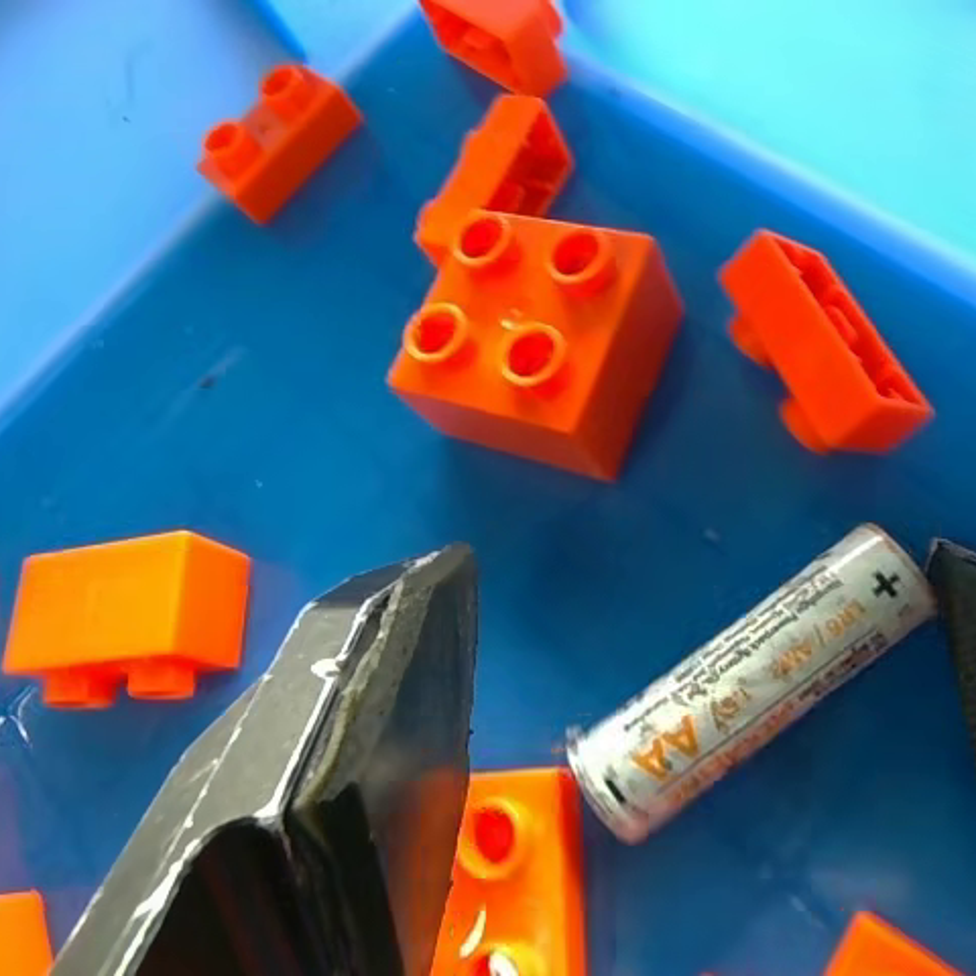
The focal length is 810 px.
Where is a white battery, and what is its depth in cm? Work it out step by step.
Pixel: (830, 621)
Endpoints: (588, 799), (910, 557)
Apparent span = sqrt((910 - 588)^2 + (799 - 557)^2) = 403 px
Actual span: about 5.0 cm
Distance from the camera = focal length * actual span / apparent span = 810 * 5.0 / 403 = 10.0 cm
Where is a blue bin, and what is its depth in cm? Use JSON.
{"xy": [220, 405], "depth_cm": 15.3}
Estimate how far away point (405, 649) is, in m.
0.072
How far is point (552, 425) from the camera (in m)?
0.106
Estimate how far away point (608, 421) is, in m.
0.114
